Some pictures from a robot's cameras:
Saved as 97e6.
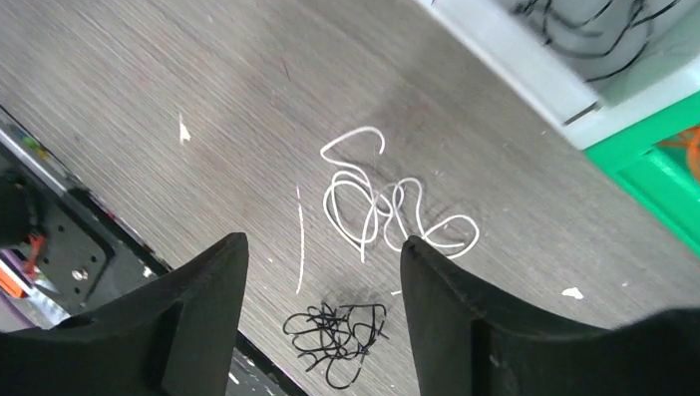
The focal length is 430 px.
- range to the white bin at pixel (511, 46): 8.1 inches
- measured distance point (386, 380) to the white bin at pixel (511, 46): 9.2 inches
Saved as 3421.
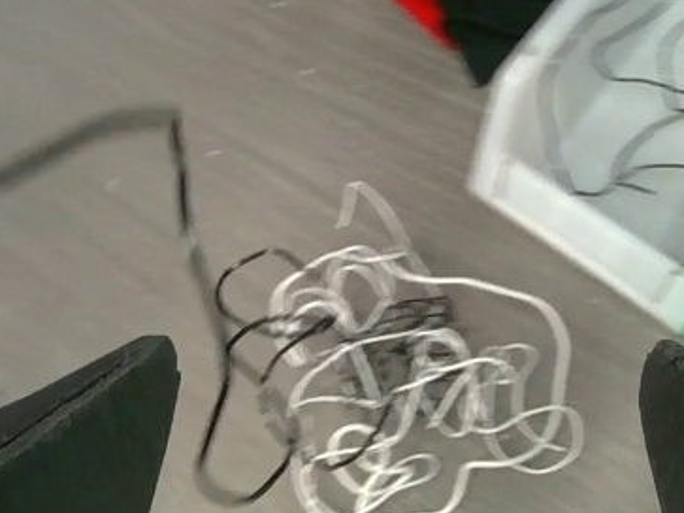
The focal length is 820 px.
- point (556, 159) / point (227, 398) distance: 8.4 inches
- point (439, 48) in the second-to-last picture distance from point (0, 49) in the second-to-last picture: 14.3 inches
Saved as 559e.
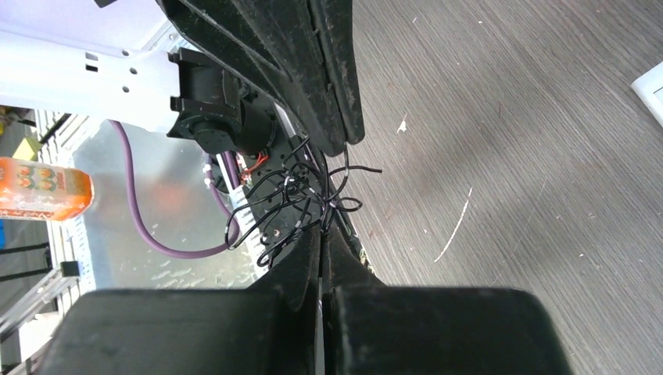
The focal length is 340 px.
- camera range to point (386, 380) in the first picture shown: 12.3 inches
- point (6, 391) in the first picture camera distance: 1.6 inches
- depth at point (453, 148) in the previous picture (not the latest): 17.1 inches
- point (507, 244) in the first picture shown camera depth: 10.5 inches
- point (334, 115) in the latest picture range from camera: 4.5 inches
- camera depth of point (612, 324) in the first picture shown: 10.2 inches
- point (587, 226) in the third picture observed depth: 10.9 inches
